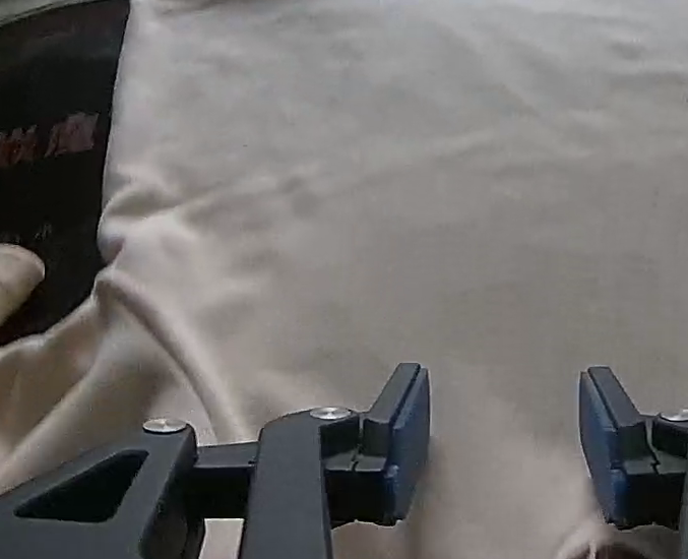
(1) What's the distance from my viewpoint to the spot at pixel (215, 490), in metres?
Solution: 0.10 m
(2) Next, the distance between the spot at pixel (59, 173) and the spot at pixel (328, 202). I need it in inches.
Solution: 4 in
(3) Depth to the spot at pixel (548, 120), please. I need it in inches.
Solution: 9 in
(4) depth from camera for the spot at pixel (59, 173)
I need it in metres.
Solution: 0.26 m
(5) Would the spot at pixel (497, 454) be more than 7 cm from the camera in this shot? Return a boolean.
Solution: true
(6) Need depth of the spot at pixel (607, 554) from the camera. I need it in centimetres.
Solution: 14 cm
